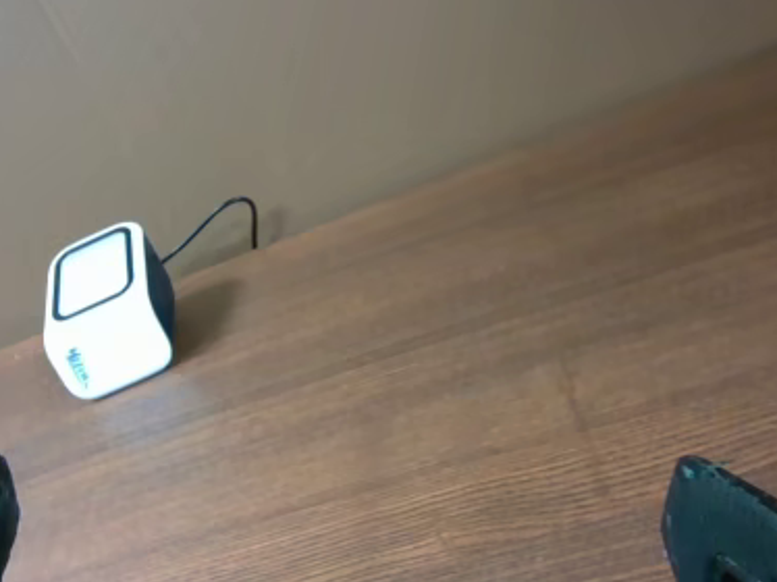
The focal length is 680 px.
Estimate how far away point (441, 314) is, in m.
0.44
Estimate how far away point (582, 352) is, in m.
0.36
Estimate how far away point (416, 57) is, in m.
0.59
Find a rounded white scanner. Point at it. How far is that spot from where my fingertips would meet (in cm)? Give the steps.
Where the fingertips would meet: pixel (339, 487), depth ≈ 9.5 cm
Rounded white scanner: pixel (109, 321), depth ≈ 50.1 cm
Ahead = object depth - fingertip depth = 50.1 - 9.5 = 40.6 cm
Right of the fingertips ≈ -17.2 cm
Down from the fingertips ≈ 2.6 cm
Straight-line distance = √(ahead² + right² + down²) = √(40.6² + (-17.2)² + 2.6²) = 44.2 cm
